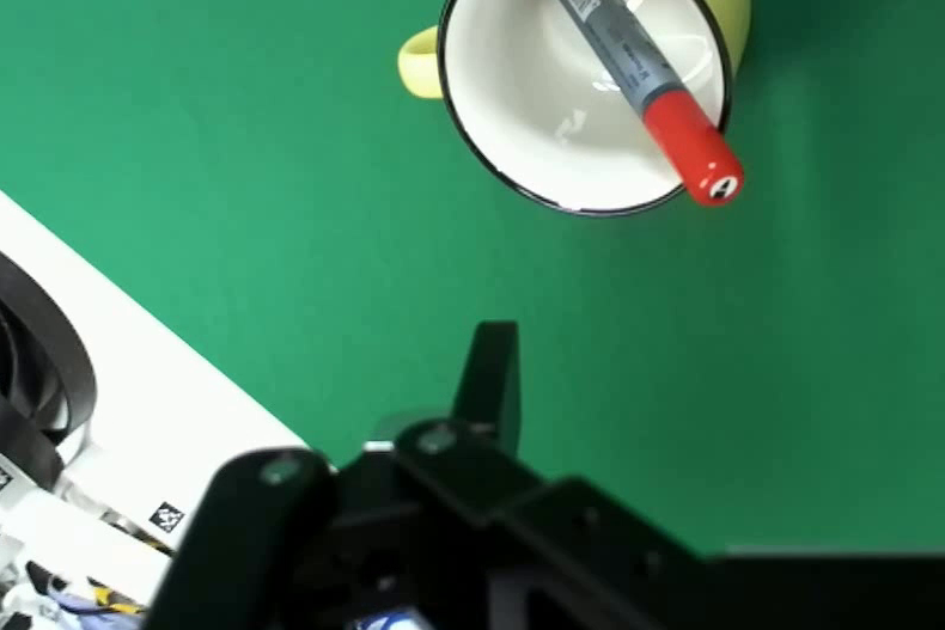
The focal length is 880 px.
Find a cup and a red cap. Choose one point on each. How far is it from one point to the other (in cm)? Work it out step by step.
Cup: pixel (503, 61), depth ~ 30.7 cm
Red cap: pixel (689, 139), depth ~ 26.0 cm
Difference across the image ~ 6.9 cm
Depth difference = 30.7 - 26.0 = 4.7 cm
Distance = sqrt(difference across the image**2 + depth difference**2) = sqrt(6.9**2 + 4.7**2) = 8.3 cm
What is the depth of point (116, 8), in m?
0.421
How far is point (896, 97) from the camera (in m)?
0.340
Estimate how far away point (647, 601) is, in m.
0.081
